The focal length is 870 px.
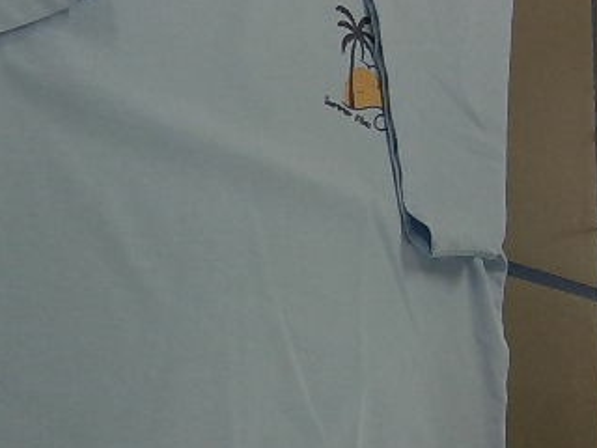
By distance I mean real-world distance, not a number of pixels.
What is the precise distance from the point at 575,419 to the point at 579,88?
0.259 metres

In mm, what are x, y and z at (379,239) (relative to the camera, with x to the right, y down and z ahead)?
(45, 9, 500)

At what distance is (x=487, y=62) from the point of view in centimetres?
60.3

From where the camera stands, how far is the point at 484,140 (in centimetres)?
58.4

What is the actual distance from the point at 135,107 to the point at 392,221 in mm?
190

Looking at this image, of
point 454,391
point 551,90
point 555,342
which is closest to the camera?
point 454,391

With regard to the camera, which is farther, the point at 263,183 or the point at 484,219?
the point at 484,219

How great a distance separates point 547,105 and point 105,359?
0.444m

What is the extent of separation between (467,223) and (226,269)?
19.7 centimetres

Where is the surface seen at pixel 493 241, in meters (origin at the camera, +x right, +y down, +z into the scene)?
(0.122, 0.011, 0.564)

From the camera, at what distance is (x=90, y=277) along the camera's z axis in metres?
0.350

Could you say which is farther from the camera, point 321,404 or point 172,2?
point 321,404

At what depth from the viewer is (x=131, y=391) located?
359mm

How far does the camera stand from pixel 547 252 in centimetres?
64.9

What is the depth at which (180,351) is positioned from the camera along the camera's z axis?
38.2 centimetres

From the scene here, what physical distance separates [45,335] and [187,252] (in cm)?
8.2

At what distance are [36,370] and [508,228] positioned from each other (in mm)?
375

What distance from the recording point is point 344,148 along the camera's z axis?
0.486 meters

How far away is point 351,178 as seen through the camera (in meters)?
0.487

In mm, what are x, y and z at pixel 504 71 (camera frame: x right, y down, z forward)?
(142, -105, 617)

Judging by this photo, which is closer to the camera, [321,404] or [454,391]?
[321,404]

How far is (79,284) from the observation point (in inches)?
13.62

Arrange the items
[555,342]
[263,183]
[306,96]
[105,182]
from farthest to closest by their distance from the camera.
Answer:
[555,342] > [306,96] > [263,183] > [105,182]
